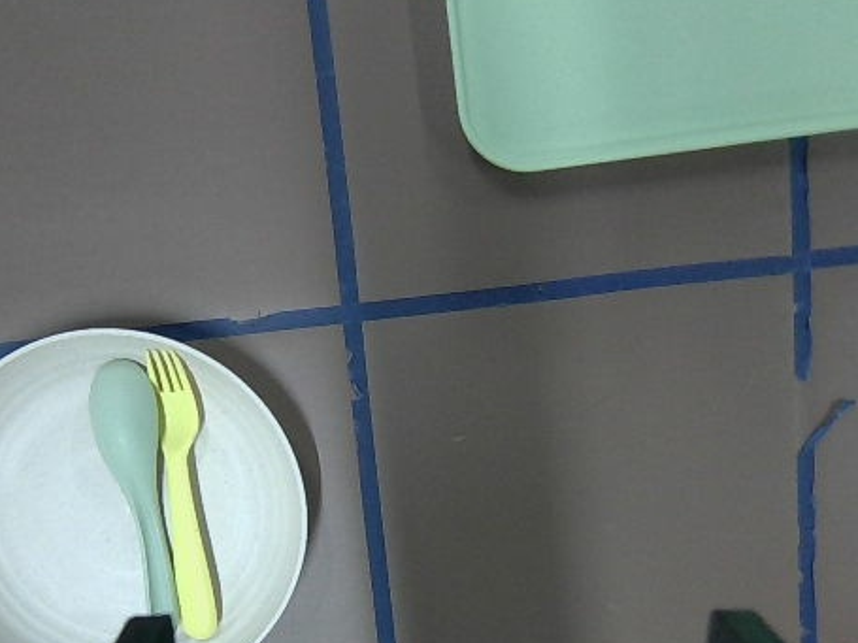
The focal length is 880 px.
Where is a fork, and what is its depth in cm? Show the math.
Pixel: (168, 374)
Endpoints: (169, 350), (206, 638)
Size in pixels = sqrt((206 - 169)^2 + (638 - 350)^2) = 290 px
Actual size ≈ 15.5 cm
Depth = focal length * actual size / size in pixels = 880 * 15.5 / 290 = 47.0 cm
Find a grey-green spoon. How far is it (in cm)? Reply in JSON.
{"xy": [123, 402], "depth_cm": 45.0}
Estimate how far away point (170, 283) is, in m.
0.462
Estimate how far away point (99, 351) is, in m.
0.450
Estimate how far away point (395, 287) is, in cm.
46.3
